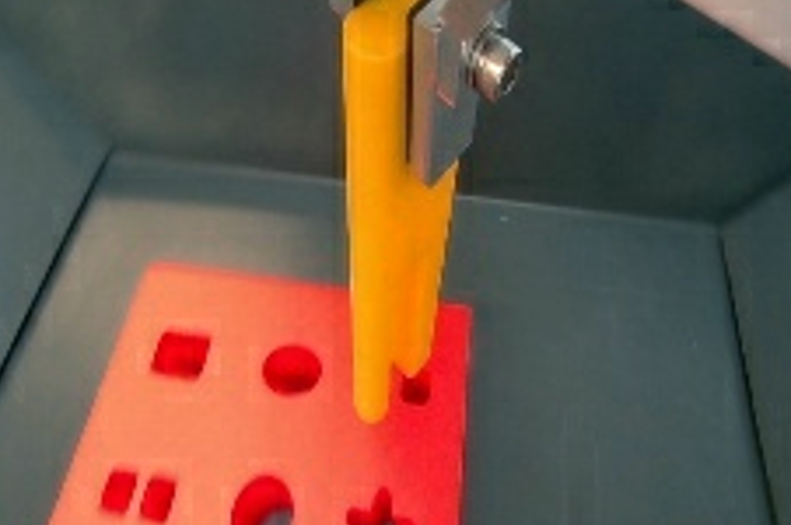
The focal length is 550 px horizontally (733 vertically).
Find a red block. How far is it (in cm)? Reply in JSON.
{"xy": [243, 523], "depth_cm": 31.5}
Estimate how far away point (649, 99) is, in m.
0.389
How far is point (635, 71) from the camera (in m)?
0.382
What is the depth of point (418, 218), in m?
0.172
